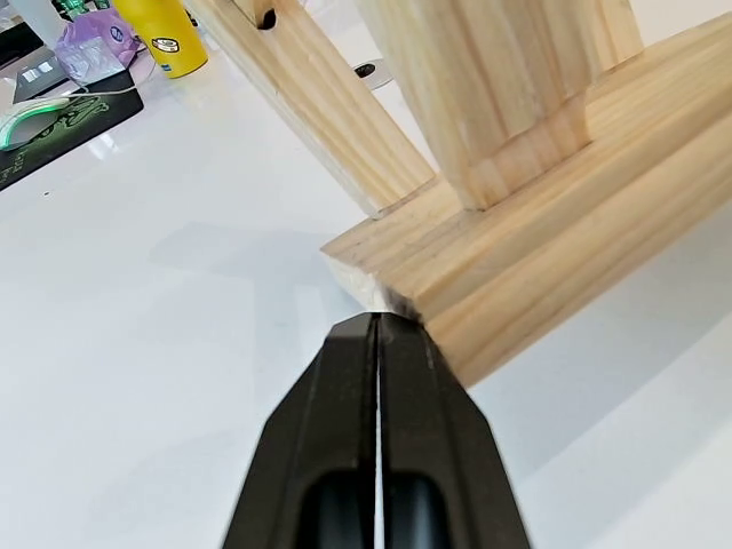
Would you say the spot at (553, 281) or the spot at (189, 487) is farther from the camera?
The spot at (189, 487)
what's the real distance the spot at (510, 209) to the spot at (528, 488)
Use metres.
Approximately 0.099 m
Depth-wise, which is further back, the spot at (368, 207) or the spot at (528, 488)?
The spot at (368, 207)
Determine whether the spot at (698, 444) is located at a distance greater than 0.06 m from the camera.
Yes
Quick one: depth of the spot at (510, 209) in metres?
Approximately 0.095 m
How long would a straight line from the spot at (189, 487) to the spot at (698, 444) be in metres?
Approximately 0.202 m
how far between the spot at (437, 56) and the spot at (368, 207)
Use metres.
Approximately 0.078 m
Quick one: depth of the spot at (437, 56) in metres?
Approximately 0.083 m
